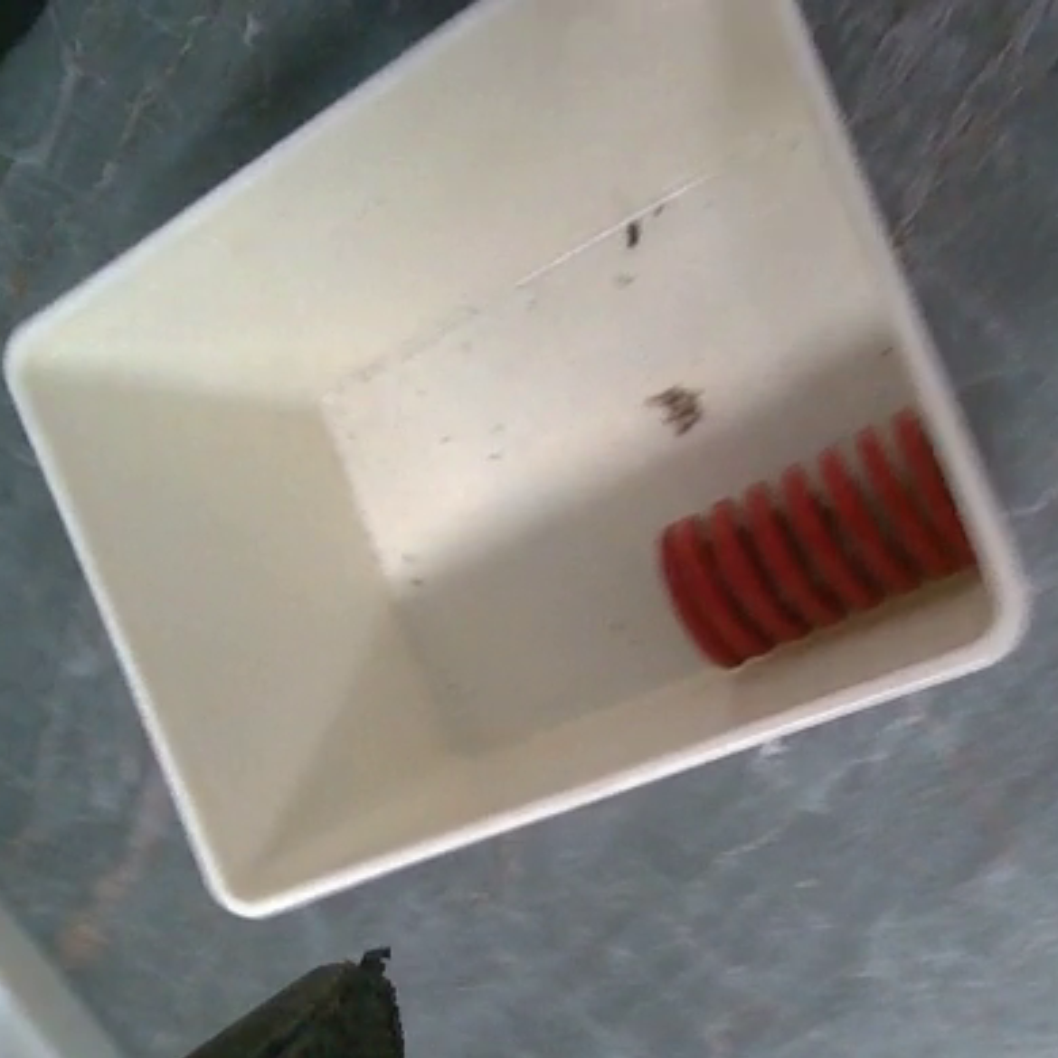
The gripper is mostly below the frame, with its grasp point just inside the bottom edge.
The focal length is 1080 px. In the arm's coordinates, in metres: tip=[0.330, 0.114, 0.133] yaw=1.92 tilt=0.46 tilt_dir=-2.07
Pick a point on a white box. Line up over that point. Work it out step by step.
White box: at (221, 541)
Where the gripper would land: (912, 751)
Gap right in the picture ~ -0.124 m
Gap up in the picture ~ 0.044 m
Picture right, in the arm's axes = (cos(yaw), sin(yaw)) = (cos(1.92), sin(1.92)) = (-0.342, 0.940)
Picture up, in the arm's axes = (-sin(yaw), cos(yaw)) = (-0.940, -0.342)
Move = gap right * picture right + gap up * picture up = -0.124 * (-0.342, 0.940) + 0.044 * (-0.940, -0.342) = (0.001, -0.132) m
Goal = tip + move = (0.330, 0.114) + (0.001, -0.132) = (0.331, -0.018) m
Distance to move = sqrt(0.001**2 + (-0.132)**2) = 0.132 m
Lined up before the move (within 0.02 m)? 0.132 >= 0.02, so no
